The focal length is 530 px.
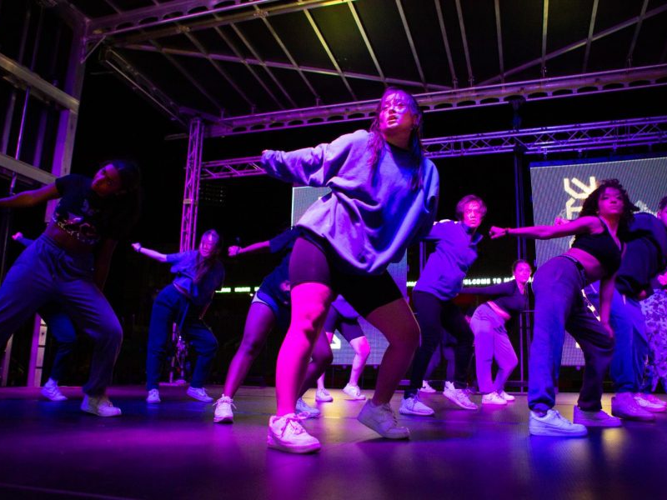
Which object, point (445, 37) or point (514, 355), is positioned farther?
point (445, 37)

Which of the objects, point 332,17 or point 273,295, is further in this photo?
point 332,17

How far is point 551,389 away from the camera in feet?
8.62

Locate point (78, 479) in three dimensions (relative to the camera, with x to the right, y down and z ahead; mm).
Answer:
(-666, 600, 1378)

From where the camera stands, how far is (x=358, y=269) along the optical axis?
2.05m

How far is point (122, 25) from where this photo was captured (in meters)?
7.18

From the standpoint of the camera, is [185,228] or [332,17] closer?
[332,17]

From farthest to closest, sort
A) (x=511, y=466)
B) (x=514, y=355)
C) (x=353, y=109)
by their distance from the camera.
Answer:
1. (x=353, y=109)
2. (x=514, y=355)
3. (x=511, y=466)

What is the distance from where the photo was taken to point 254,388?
807 centimetres

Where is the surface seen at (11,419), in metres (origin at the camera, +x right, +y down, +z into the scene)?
(-1.71, 0.90, 2.79)

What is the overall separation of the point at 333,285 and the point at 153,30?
260 inches

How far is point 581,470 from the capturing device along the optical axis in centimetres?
165

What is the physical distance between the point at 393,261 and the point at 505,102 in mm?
7063

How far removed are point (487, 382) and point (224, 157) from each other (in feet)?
24.2

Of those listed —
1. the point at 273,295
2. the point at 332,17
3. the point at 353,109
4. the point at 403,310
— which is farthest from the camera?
the point at 353,109

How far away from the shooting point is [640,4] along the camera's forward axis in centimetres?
673

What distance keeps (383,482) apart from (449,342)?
6017 millimetres

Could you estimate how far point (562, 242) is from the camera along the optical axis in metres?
8.60

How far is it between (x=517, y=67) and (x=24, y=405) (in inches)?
299

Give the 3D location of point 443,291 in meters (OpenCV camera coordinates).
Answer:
(0.90, 0.34, 4.35)

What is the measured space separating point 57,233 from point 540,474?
2.69 meters

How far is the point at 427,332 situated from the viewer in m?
4.32

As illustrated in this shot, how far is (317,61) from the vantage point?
7986mm
